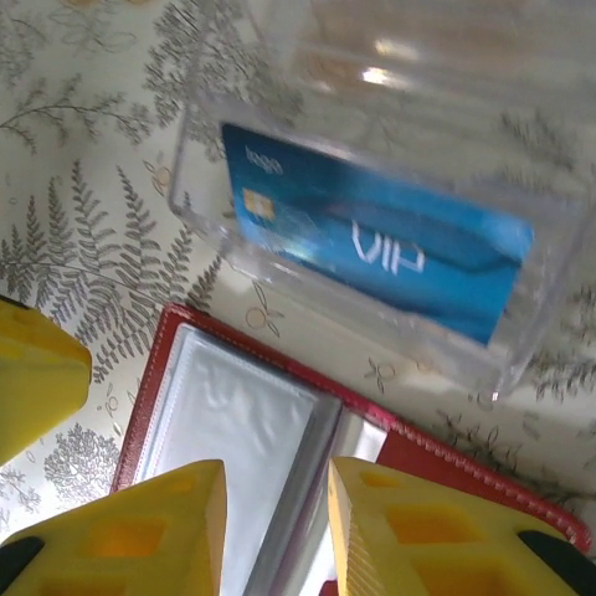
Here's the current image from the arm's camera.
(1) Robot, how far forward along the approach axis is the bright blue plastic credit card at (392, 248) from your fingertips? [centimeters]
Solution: 5 centimeters.
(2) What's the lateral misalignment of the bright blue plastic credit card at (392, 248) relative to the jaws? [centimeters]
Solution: 3 centimeters to the right.
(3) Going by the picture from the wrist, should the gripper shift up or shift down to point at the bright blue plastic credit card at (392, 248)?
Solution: Up.
